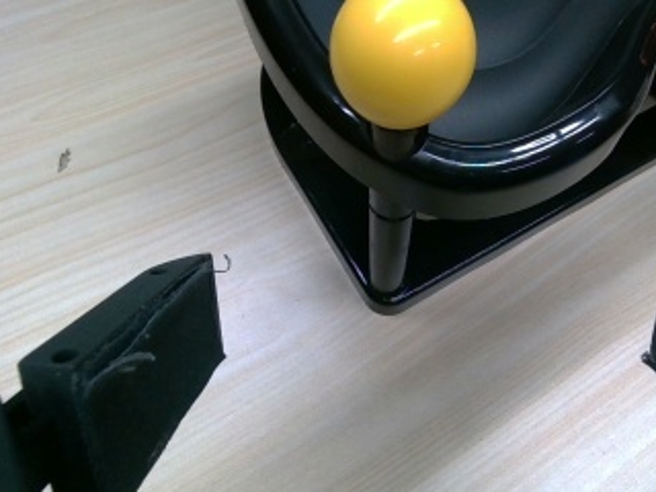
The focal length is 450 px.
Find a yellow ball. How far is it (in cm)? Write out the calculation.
Pixel: (402, 44)
Opposite edges: (331, 64), (474, 64)
Apparent span = 474 − 331 = 143 px
True span ≈ 3.1 cm
Distance from the camera = focal length × true span / apparent span = 450 × 3.1 / 143 = 9.8 cm
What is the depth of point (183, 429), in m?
0.183
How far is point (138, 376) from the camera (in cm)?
6.6
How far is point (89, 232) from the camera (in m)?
0.224
